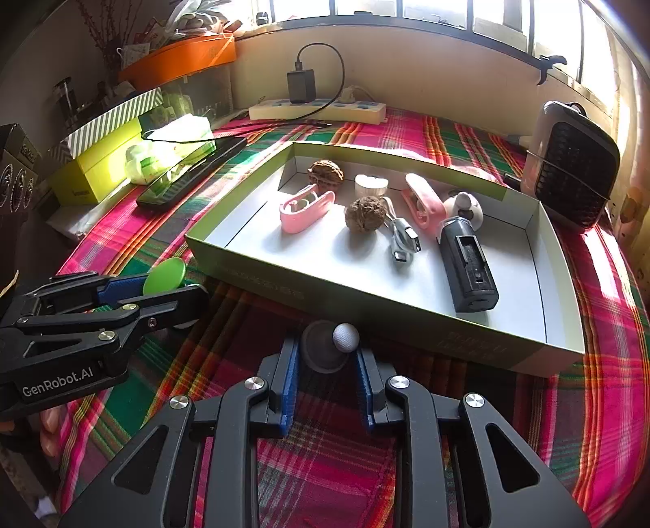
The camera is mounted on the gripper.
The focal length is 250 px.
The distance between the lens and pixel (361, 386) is 3.3 in.
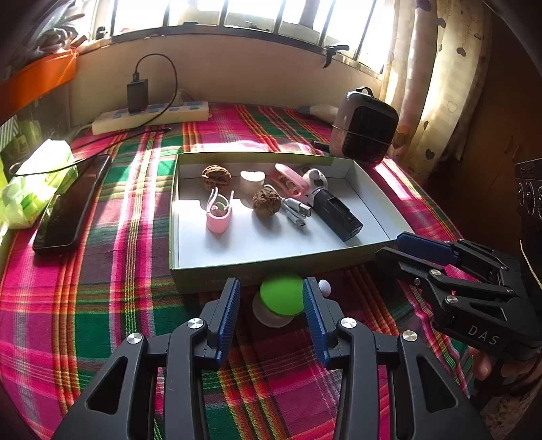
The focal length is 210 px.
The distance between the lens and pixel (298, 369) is 4.8 in.
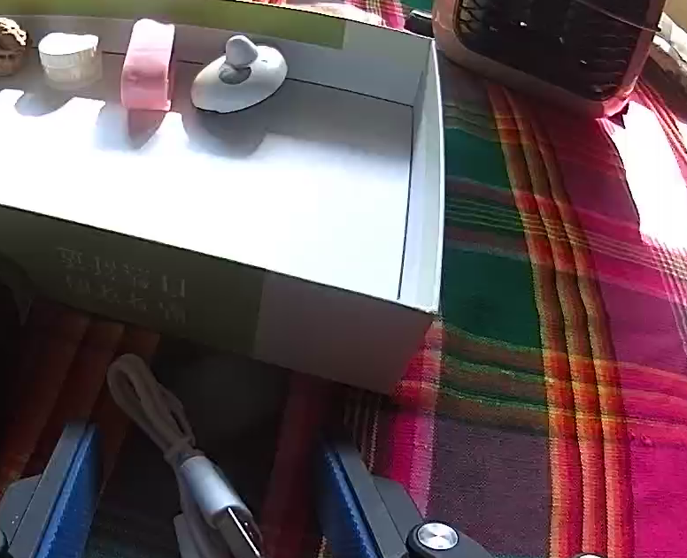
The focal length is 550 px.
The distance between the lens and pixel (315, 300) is 4.6 in.
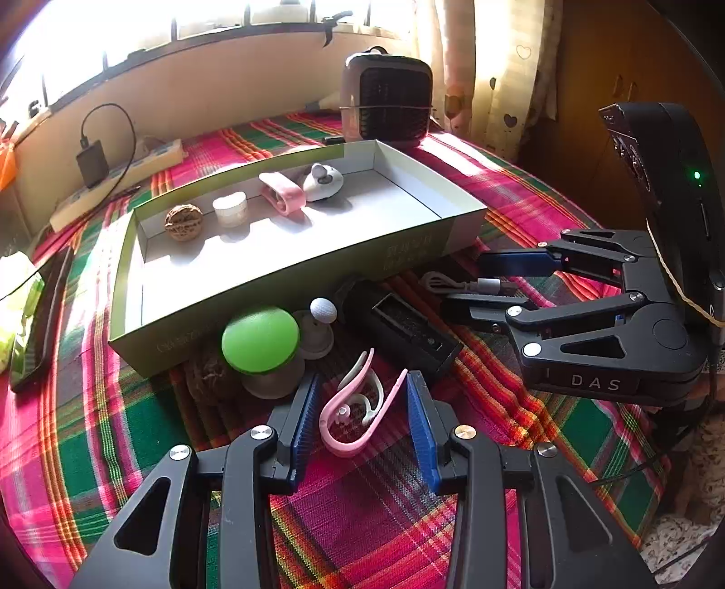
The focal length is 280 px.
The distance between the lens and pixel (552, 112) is 24.4 in.
